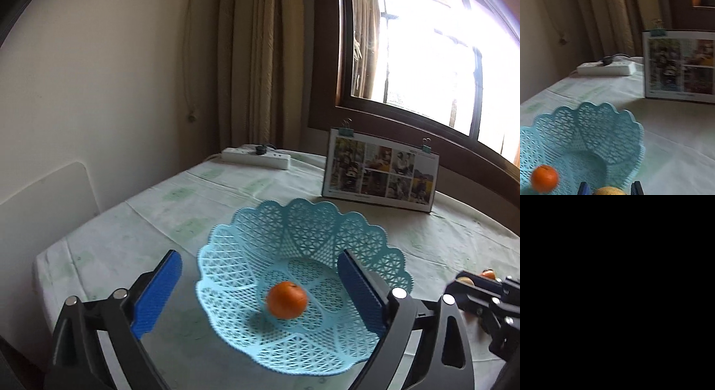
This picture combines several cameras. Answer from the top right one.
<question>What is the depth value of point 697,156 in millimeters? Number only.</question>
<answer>247</answer>
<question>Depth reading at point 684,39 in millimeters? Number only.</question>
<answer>357</answer>
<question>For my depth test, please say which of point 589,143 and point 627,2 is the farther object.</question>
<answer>point 627,2</answer>
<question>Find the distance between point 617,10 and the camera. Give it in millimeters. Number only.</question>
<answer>766</answer>
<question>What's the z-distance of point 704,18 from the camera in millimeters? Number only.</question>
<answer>703</answer>
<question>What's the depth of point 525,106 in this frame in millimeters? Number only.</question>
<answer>512</answer>
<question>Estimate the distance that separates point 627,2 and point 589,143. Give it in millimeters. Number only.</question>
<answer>670</answer>
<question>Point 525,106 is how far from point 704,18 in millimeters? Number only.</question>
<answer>732</answer>
